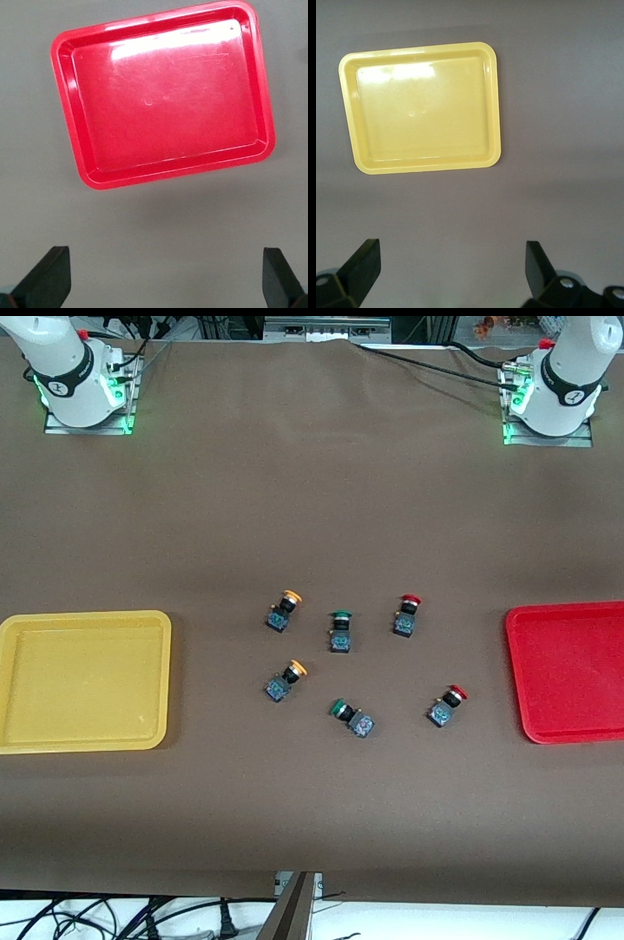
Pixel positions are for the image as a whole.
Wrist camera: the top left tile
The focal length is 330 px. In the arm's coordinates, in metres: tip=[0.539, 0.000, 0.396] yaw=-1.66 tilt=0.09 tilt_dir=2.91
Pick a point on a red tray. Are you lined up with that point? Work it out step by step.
Red tray: at (164, 93)
Going straight down, the gripper lands at: (184, 126)
Gap right in the image: about -0.032 m
Gap up in the image: about 0.055 m
Image right, in the arm's axes = (cos(yaw), sin(yaw)) = (cos(-1.66), sin(-1.66)) = (-0.089, -0.996)
Image up, in the arm's axes = (-sin(yaw), cos(yaw)) = (0.996, -0.089)
Move = gap right * image right + gap up * image up = -0.032 * (-0.089, -0.996) + 0.055 * (0.996, -0.089) = (0.058, 0.027) m
New position = tip + move = (0.539, 0.000) + (0.058, 0.027) = (0.597, 0.027) m
Distance to move = sqrt(0.058^2 + 0.027^2) = 0.064 m
Lined up (within 0.02 m)? 0.064 >= 0.02, so no
